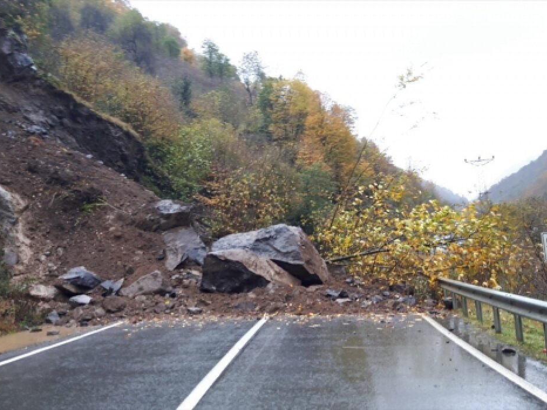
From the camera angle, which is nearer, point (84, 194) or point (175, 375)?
point (175, 375)

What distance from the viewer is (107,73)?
3185 centimetres

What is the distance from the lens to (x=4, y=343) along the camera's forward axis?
958cm

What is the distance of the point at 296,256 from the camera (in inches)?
617

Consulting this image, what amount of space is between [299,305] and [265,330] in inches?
123

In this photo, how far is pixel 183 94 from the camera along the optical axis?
52.8 meters

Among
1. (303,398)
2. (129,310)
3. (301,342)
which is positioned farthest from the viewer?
(129,310)

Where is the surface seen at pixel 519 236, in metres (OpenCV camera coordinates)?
(7.65, 0.98, 17.25)

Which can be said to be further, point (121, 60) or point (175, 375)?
point (121, 60)

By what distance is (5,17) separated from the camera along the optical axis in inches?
1083

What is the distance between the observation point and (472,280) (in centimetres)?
1483

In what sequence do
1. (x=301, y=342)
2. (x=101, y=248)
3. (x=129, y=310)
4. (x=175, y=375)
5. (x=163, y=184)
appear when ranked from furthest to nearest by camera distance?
(x=163, y=184), (x=101, y=248), (x=129, y=310), (x=301, y=342), (x=175, y=375)

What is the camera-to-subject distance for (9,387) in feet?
19.3

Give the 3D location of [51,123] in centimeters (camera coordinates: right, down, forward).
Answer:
(-1034, -382, 2477)

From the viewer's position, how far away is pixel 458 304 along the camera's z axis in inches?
503

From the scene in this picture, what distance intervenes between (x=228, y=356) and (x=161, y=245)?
11.6 meters

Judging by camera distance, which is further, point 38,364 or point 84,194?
point 84,194

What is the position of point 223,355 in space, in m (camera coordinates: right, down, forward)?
(-0.68, 2.03, 7.25)

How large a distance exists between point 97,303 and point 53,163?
9813 millimetres

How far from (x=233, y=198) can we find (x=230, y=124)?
68.4 feet

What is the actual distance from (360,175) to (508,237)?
524 centimetres

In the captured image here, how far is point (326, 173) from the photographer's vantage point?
33111 mm

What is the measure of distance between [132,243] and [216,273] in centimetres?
488
